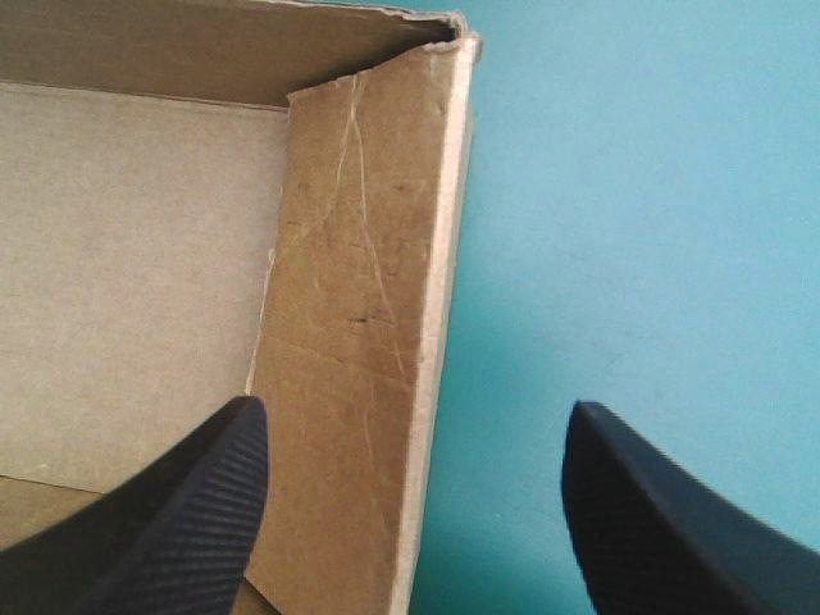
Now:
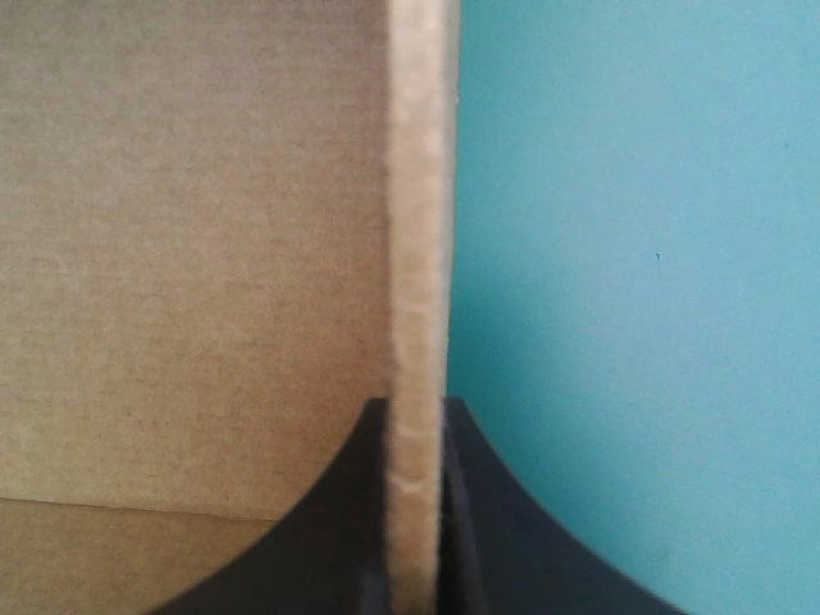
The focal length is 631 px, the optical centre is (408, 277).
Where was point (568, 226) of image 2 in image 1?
[784, 136]
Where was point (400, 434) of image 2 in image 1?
moved
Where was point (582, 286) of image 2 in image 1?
[789, 222]
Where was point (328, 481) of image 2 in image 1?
on the gripper
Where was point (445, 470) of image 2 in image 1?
on the gripper
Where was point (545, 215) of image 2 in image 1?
[755, 116]
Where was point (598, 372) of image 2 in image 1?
[791, 338]
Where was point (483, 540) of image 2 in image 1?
on the gripper
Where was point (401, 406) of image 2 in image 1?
moved
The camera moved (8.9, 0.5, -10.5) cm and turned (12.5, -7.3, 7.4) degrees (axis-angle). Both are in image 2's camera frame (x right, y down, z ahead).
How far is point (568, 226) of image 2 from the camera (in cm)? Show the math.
Match in image 1: (784, 136)
Lens distortion: small
Without the rotation = (784, 136) rotated by (-12.5, 7.3, -7.4) degrees = (872, 215)
Shift in x = 872 − 568 = 304 px
Pixels from centre = 872 − 408 = 464 px
Depth = (focal length × move right − pixels from centre × move ahead) ÷ shift = (631 × 8.9 − 464 × (-10.5)) ÷ 304 = (5615.9 − (-4872)) ÷ 304 = 10487.9 ÷ 304 = 34.5 cm
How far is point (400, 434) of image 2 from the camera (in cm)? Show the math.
Match in image 1: it moved, so can't triangulate
Depth ≈ 7.6 cm
